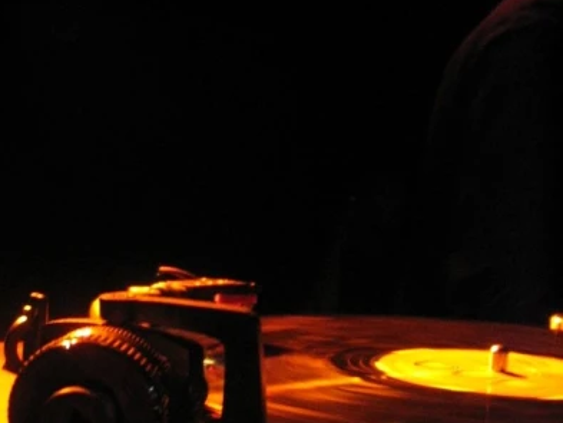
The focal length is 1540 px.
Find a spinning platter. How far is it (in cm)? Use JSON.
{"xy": [417, 392], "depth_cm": 93.4}
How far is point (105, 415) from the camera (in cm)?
59.5
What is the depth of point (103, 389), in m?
0.60
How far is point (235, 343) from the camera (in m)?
0.64
